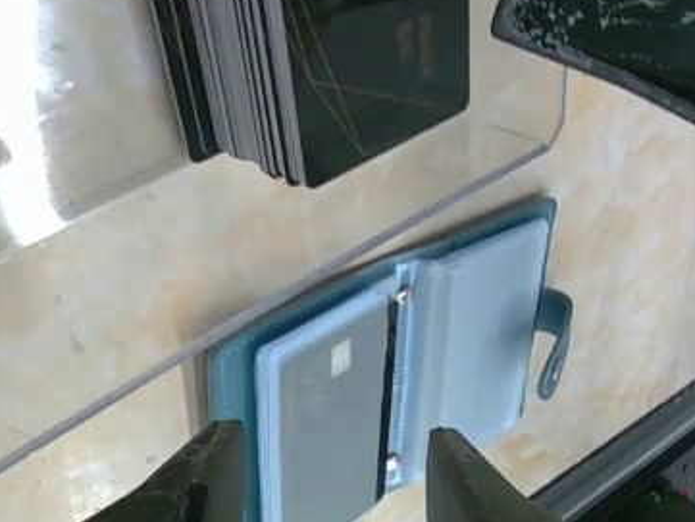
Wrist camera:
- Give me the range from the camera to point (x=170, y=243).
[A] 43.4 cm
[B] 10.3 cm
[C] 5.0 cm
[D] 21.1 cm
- D
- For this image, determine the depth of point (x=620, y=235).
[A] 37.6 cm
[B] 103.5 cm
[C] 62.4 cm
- A
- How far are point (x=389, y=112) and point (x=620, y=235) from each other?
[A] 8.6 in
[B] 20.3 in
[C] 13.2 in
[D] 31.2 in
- A
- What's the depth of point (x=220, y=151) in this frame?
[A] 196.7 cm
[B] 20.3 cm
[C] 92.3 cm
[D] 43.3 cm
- B
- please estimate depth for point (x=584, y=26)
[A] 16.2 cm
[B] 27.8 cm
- A
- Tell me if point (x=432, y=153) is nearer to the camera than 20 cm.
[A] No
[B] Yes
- A
